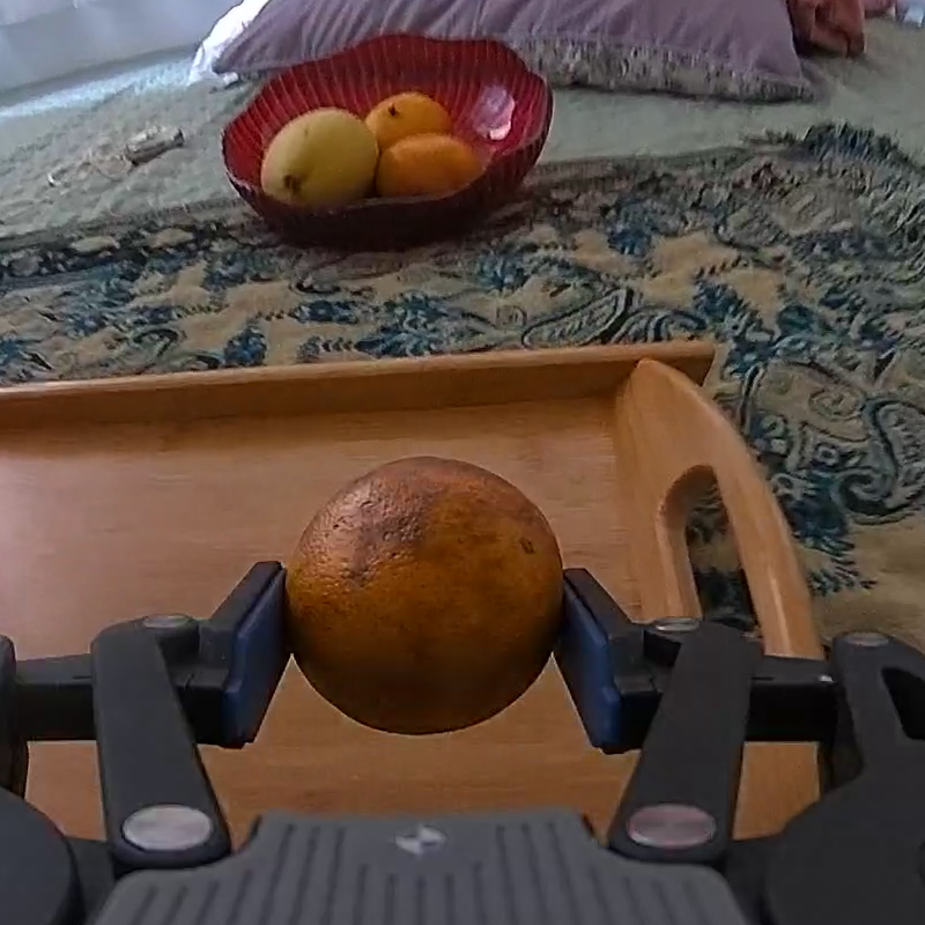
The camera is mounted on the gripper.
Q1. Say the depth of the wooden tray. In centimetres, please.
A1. 30 centimeters

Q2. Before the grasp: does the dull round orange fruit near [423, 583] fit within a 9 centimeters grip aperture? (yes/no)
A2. yes

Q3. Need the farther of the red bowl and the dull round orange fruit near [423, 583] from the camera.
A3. the red bowl

